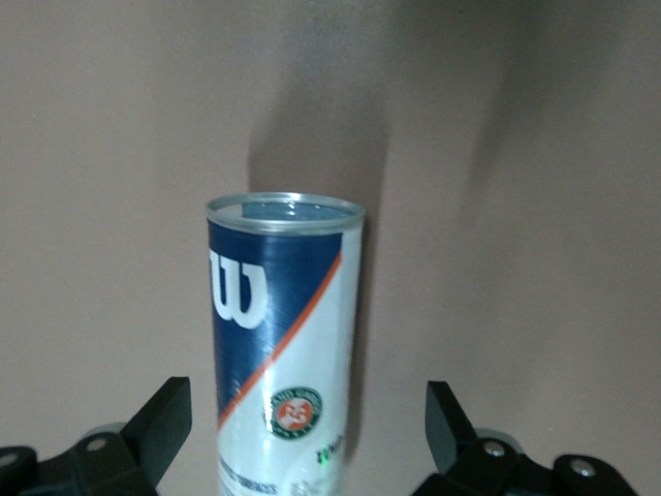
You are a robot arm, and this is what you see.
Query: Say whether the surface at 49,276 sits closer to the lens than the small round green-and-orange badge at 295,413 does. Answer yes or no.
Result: No.
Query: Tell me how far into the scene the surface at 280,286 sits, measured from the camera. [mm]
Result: 167
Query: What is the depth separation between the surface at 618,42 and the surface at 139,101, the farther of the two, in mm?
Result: 30
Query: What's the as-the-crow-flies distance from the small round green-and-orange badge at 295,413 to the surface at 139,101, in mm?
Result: 187
